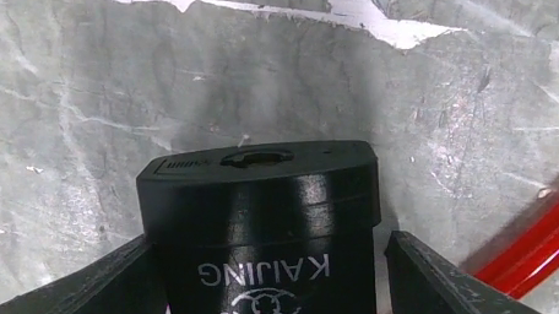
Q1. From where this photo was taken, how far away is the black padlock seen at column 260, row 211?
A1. About 11.6 cm

